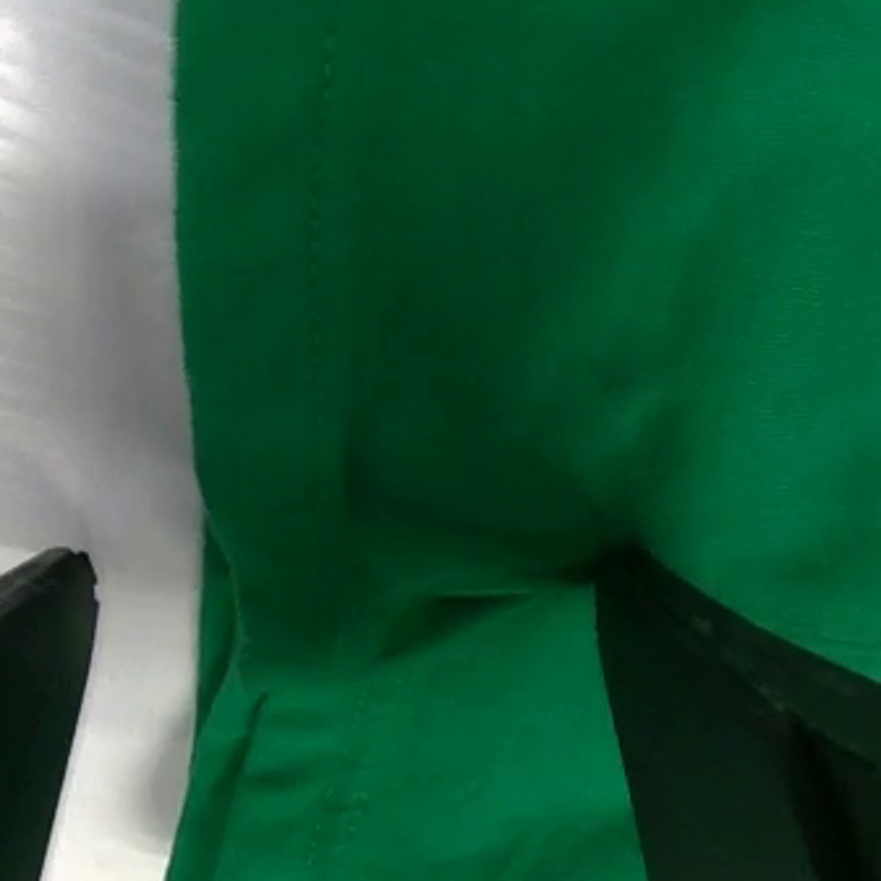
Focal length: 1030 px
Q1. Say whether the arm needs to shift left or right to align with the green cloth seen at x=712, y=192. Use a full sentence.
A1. The green cloth is positioned to the gripper's right.

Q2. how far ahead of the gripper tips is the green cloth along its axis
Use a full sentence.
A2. The green cloth lies ahead of the gripper tips, along the gripper axis, by 1.2cm.

